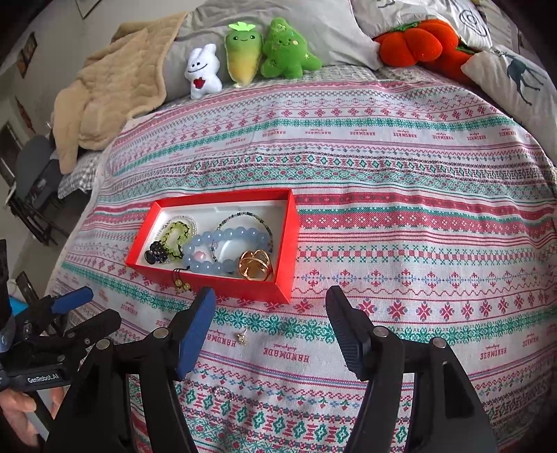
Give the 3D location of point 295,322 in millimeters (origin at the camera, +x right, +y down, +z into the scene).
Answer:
(20, 74, 172)

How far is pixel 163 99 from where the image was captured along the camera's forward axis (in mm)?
609

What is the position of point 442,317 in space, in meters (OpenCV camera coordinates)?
(0.155, 0.075, 0.139)

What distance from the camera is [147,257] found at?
0.201m

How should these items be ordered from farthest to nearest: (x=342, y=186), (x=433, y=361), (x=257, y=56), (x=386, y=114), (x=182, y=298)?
(x=257, y=56) > (x=386, y=114) > (x=342, y=186) > (x=182, y=298) > (x=433, y=361)

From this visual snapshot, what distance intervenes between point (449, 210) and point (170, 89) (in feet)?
2.901

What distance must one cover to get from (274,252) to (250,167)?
0.151 meters

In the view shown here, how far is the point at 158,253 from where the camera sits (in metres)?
0.203

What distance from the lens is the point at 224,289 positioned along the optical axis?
7.27 inches

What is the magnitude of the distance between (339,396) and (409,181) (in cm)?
24.6

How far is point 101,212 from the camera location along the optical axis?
357 mm

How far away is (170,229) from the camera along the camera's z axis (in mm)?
232

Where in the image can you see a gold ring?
(256, 267)

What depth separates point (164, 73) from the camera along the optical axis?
1.797 ft

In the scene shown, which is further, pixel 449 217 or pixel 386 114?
pixel 386 114

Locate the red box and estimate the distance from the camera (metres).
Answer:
(285, 244), 0.175 metres

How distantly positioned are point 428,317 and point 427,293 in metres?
0.023

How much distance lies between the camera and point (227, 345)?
0.605 ft

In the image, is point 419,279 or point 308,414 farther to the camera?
point 419,279
